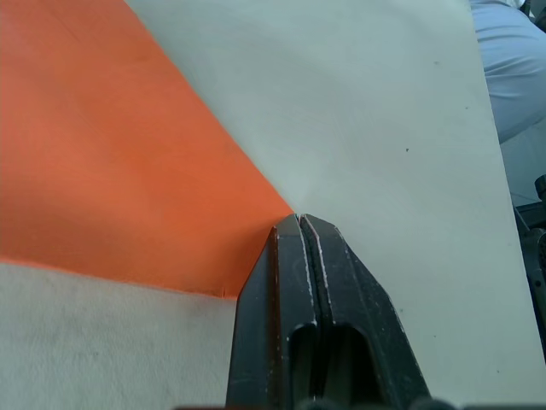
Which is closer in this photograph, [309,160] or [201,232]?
[201,232]

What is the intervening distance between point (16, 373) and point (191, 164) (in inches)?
2.53

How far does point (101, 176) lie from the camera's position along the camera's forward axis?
0.290ft

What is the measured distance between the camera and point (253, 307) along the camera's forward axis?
0.206ft

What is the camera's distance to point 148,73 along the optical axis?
0.109m

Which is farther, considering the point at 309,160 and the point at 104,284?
the point at 309,160

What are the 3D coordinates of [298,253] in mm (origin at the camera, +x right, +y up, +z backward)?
(5, -10, -71)

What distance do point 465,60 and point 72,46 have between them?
0.196 m

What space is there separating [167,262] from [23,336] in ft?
0.115

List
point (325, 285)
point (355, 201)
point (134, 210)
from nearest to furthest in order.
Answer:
point (325, 285) < point (134, 210) < point (355, 201)

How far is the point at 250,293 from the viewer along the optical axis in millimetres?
66

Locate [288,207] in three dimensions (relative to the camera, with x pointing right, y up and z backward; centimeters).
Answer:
(0.5, -0.1, -10.3)

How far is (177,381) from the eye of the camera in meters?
0.079

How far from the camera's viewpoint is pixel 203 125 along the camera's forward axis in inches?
4.23

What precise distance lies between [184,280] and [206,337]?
0.015 metres

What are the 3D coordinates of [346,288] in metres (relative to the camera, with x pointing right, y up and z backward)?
(0.014, -0.016, -0.063)

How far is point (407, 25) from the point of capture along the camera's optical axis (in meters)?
0.192

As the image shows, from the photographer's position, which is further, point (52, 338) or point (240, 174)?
point (240, 174)

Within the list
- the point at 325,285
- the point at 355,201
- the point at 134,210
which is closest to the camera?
the point at 325,285

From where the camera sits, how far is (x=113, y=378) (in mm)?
76

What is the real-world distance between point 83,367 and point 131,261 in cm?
2.6

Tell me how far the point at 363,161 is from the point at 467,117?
77 millimetres

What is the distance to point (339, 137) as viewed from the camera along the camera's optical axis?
13.0cm
